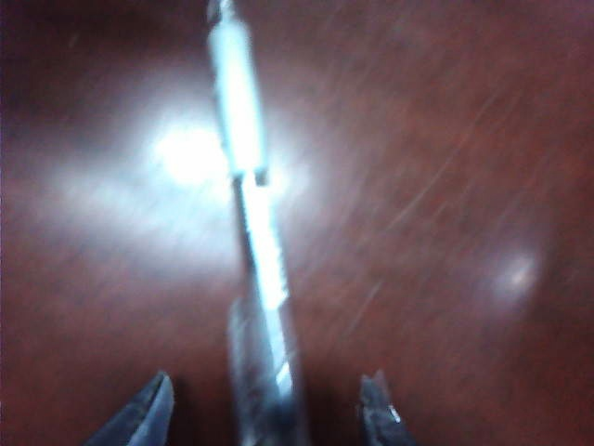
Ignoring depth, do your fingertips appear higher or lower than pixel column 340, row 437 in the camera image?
higher
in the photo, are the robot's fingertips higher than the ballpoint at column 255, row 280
no
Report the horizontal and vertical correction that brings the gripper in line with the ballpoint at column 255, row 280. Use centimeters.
left: 0.4, up: 0.9
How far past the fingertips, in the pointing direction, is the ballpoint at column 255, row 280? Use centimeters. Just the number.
2.7
